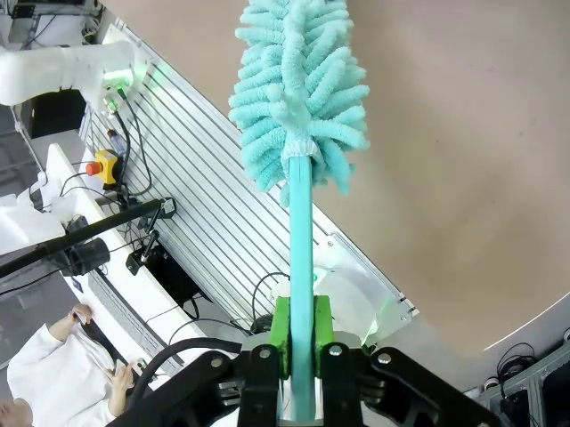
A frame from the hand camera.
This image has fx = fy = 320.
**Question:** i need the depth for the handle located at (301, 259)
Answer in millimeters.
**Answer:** 126 mm

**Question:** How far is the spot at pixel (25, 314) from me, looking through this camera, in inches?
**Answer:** 91.5 in

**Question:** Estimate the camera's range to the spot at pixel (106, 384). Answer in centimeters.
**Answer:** 120.1 cm

